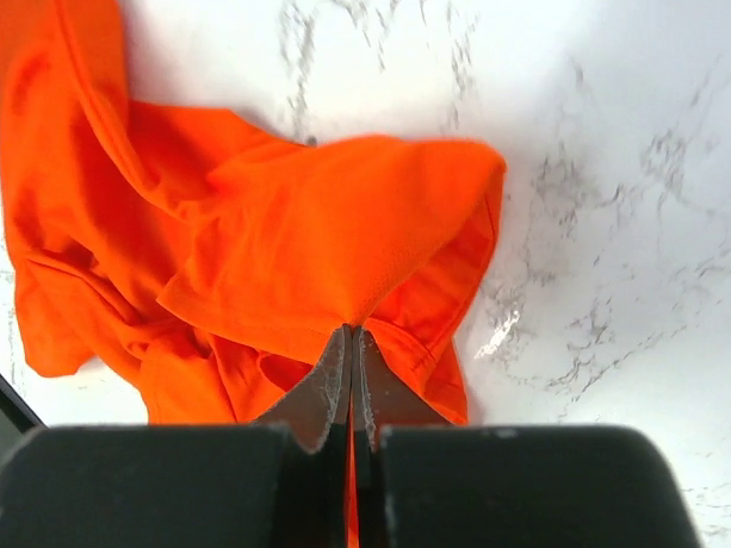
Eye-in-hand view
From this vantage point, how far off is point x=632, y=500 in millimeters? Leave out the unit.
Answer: 31
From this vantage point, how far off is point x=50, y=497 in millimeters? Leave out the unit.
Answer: 31
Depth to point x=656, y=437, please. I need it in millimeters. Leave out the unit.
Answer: 233
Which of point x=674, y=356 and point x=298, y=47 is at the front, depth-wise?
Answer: point x=674, y=356
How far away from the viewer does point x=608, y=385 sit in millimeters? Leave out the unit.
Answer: 238
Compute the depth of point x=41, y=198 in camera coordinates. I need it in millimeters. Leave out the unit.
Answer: 374
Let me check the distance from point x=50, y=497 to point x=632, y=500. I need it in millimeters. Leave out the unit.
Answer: 39
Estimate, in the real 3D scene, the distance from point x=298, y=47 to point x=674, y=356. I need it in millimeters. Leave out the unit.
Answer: 263
